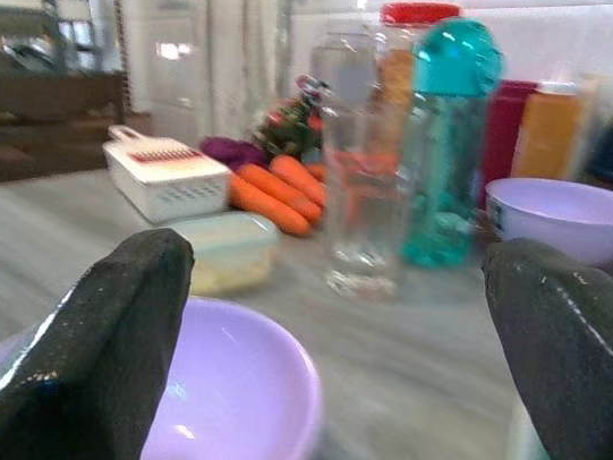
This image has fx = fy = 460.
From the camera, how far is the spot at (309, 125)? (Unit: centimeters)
About 66.6 centimeters.

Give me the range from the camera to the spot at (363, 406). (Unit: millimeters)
About 270 millimeters.

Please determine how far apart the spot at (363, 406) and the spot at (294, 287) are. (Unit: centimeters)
About 16.1 centimeters.

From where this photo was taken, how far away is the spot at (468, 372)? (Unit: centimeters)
About 30.2 centimeters.

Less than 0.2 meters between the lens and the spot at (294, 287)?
No.

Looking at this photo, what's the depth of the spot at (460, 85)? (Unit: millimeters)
About 378 millimeters.

